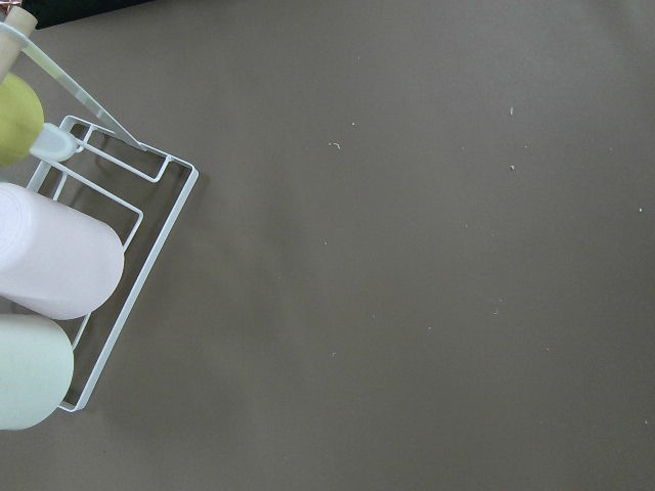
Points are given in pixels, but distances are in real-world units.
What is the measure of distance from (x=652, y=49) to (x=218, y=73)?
1.365ft

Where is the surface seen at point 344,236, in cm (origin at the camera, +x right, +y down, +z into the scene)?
(1.4, -1.0, 42.3)

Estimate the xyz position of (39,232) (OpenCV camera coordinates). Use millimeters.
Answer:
(-162, -9, 267)

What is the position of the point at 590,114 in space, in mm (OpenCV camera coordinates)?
(243, -125, 441)

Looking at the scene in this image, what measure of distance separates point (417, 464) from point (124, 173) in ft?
1.178

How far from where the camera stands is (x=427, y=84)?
1.473 ft

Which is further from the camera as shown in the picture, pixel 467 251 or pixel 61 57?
pixel 61 57

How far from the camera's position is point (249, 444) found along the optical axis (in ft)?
1.283

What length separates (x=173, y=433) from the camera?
0.394 metres

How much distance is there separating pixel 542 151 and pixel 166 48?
0.369 metres

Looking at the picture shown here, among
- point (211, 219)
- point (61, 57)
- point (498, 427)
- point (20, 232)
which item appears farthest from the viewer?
point (61, 57)

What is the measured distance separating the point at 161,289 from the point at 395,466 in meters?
0.247

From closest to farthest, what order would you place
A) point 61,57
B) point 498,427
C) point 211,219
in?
point 498,427 < point 211,219 < point 61,57

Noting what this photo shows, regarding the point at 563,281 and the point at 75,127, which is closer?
the point at 563,281

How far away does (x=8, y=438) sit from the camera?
0.394 m

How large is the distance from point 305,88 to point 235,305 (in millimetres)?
212

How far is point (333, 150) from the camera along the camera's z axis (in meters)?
0.438

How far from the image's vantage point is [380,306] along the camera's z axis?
41.1 cm

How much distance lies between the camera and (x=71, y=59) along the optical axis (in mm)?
459

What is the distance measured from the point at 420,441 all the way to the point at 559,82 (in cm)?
35.0

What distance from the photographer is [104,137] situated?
442mm

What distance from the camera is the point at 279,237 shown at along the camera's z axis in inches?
16.67

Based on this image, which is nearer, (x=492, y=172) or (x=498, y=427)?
(x=498, y=427)
